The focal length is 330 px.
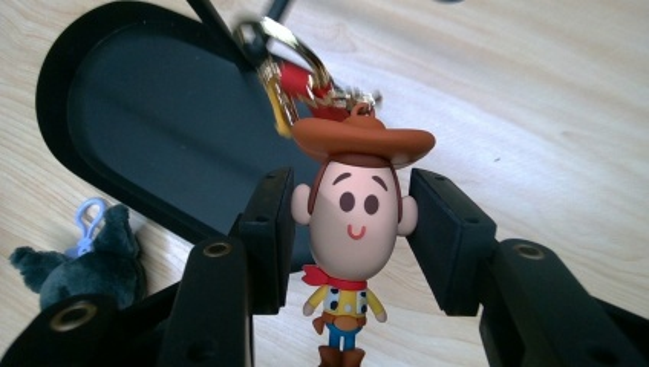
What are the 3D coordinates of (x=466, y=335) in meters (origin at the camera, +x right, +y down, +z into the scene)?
(0.104, 0.112, 0.242)

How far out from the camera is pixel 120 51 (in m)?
0.298

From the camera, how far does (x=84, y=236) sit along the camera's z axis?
0.273m

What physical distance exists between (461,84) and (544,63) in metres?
0.064

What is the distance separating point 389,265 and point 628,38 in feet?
0.815

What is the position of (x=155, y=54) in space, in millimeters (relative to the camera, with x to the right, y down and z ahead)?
(-149, -114, 293)

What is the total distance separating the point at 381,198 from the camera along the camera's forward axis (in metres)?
0.090

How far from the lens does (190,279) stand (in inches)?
2.43

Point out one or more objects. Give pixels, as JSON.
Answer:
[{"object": "metal clasp", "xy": [279, 46]}, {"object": "cowboy-figure keychain", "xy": [360, 138]}]

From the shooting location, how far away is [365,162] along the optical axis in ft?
0.303

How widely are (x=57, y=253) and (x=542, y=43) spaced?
16.35 inches

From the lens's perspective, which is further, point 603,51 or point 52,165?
point 52,165

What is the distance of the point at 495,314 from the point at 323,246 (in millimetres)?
43

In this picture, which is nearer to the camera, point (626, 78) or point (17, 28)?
point (626, 78)

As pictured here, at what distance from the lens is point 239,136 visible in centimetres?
27.6

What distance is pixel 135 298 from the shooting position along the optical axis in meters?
0.255

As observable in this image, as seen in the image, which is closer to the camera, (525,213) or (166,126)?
(525,213)

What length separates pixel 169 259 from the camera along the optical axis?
0.276 metres
